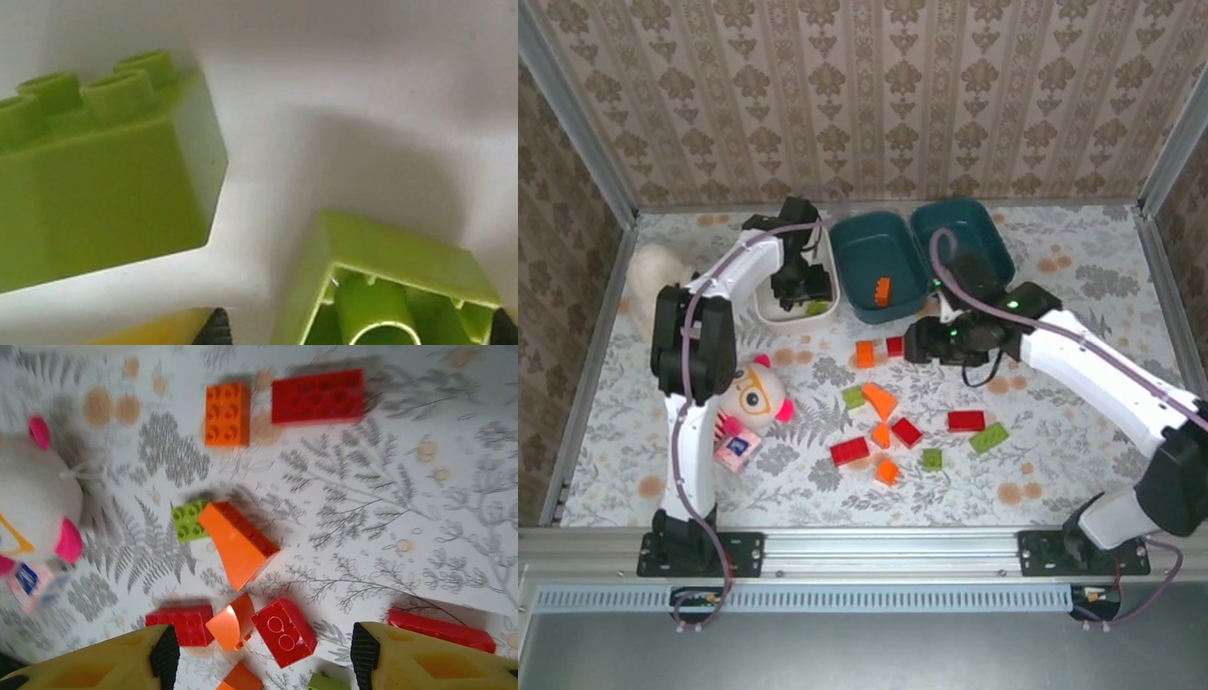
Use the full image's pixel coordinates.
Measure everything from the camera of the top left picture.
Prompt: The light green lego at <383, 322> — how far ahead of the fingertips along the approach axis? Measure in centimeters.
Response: 0.6 cm

